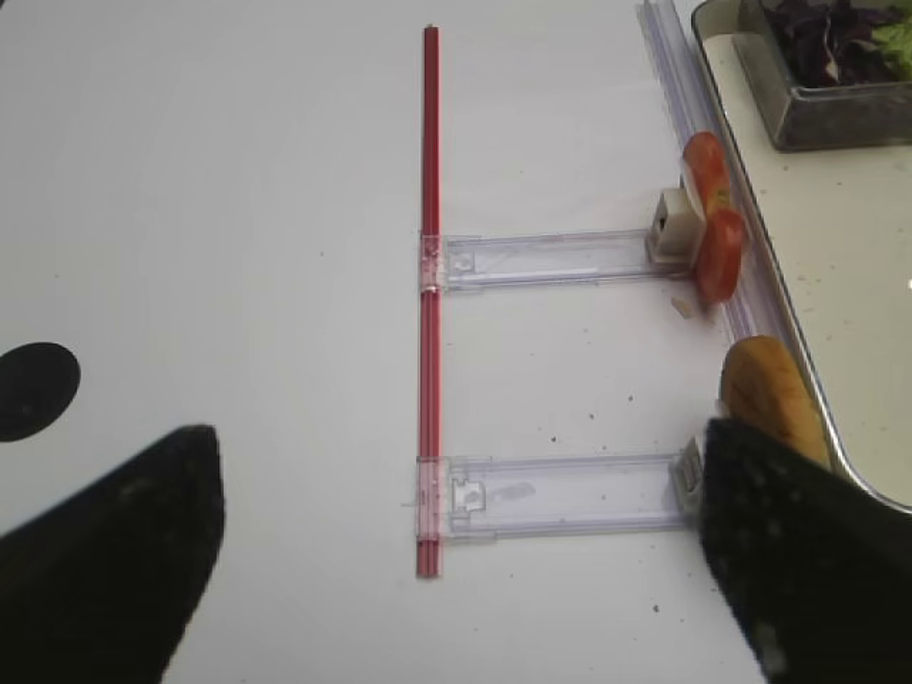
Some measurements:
Measured from the fingertips, the red strip at (429,395) is 0.24 m away.
